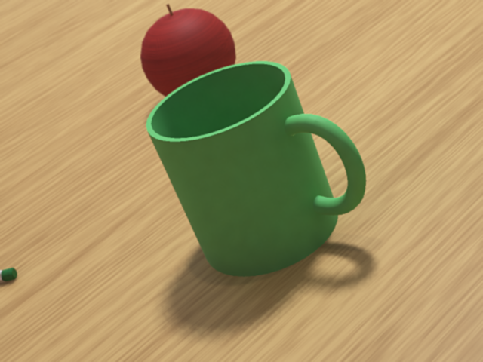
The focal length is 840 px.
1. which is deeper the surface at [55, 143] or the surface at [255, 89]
surface at [55, 143]
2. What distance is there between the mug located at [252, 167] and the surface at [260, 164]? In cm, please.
0.5
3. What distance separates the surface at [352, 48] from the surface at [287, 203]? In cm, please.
27.6
